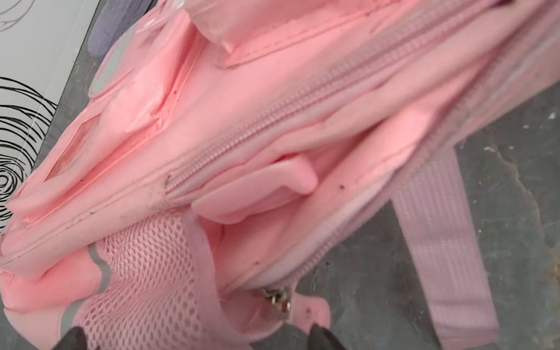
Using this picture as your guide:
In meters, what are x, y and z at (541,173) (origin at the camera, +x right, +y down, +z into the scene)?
(0.146, -0.003, 0.242)

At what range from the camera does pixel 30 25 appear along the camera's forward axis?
18.45 inches

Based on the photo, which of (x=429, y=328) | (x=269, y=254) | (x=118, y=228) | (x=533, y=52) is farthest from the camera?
(x=429, y=328)

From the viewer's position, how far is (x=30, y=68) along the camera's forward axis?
0.48 m

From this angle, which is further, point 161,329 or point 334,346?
point 161,329

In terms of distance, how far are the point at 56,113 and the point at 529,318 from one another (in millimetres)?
567

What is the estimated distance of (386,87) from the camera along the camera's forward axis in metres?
0.10

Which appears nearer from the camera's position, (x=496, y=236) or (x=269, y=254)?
(x=269, y=254)

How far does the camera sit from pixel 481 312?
0.21m

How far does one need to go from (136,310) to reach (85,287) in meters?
0.05

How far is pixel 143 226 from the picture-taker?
0.443ft

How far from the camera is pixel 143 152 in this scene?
0.472 feet

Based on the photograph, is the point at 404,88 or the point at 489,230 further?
the point at 489,230

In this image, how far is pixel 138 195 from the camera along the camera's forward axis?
12.9cm

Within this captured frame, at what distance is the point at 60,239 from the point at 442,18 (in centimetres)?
17.1

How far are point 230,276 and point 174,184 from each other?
0.114 feet

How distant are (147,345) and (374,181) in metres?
0.09

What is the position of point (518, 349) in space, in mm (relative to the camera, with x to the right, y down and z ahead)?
(121, 85, 226)

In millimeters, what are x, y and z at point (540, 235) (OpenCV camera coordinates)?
(139, 29, 235)

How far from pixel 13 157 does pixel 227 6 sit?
55.1cm

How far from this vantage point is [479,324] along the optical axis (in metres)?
0.21

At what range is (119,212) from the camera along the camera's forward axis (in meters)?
0.14

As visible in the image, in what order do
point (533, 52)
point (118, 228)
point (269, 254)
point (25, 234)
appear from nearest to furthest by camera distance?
1. point (533, 52)
2. point (269, 254)
3. point (118, 228)
4. point (25, 234)
